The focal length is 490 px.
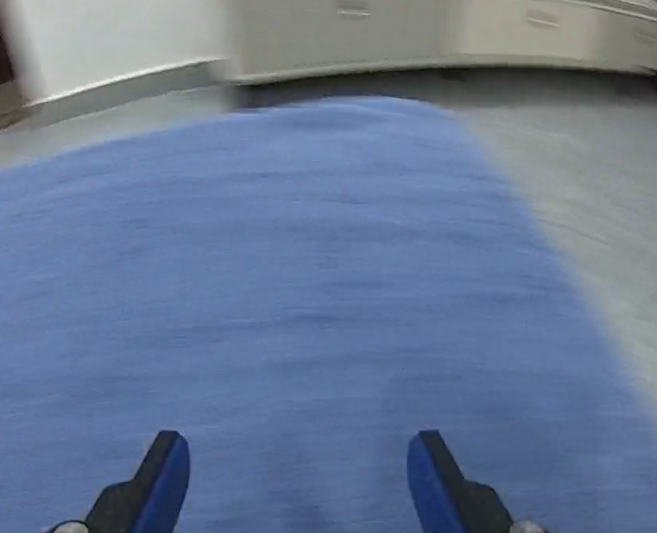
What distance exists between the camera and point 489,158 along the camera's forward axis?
0.32m

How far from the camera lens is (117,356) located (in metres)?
0.21

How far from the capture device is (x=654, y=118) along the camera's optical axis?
1.51 m

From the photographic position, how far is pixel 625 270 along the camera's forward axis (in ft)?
3.02

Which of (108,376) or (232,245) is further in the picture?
(232,245)

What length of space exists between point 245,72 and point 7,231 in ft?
3.35

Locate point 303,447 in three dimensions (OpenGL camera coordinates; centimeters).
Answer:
(-1.0, -7.1, -18.2)

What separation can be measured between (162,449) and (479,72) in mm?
1759

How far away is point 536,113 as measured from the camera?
1393mm

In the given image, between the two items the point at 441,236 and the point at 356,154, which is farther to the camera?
the point at 356,154

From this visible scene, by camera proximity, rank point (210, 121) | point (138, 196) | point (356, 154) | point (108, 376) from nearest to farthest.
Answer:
point (108, 376), point (138, 196), point (356, 154), point (210, 121)

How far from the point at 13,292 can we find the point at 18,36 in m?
1.36

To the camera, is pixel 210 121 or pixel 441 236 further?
pixel 210 121

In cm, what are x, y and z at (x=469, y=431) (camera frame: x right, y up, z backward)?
(5.9, -6.7, -18.6)

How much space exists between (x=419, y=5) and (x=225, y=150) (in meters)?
1.11

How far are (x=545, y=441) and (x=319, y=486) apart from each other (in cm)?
9.8

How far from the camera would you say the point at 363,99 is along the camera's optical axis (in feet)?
1.22

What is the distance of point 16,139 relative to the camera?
1.31m

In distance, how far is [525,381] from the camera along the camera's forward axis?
0.664 ft

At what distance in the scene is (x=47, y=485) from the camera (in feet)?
0.54

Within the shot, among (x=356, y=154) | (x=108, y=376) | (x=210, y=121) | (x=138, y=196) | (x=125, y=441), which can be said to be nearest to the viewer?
(x=125, y=441)

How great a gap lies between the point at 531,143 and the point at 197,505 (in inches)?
52.54

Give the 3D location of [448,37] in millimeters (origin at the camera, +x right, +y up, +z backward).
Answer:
(351, 669, -1268)
